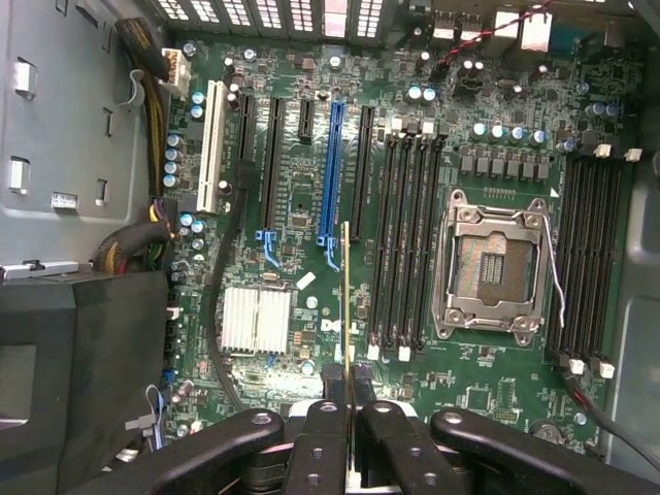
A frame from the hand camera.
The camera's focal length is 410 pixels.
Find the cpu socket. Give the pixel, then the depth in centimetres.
x=493, y=265, 28 cm
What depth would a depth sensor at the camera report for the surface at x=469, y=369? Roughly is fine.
28 cm
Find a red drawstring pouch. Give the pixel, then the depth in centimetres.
I can't answer that: there isn't a red drawstring pouch in the photo.
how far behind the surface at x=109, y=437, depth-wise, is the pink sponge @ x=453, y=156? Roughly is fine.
I'd need a view that shows the pink sponge, and this one doesn't.
